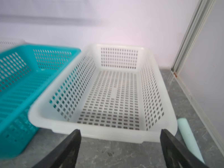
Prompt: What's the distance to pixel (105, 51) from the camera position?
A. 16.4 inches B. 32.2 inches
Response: A

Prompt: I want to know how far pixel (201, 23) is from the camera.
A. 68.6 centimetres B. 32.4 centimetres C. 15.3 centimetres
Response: B

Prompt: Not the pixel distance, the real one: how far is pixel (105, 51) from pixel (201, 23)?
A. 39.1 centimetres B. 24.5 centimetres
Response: A

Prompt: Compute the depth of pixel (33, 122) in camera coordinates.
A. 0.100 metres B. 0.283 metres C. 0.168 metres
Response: C

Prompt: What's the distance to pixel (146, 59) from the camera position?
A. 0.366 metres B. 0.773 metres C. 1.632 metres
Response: A

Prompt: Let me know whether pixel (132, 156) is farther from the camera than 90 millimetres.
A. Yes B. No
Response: A

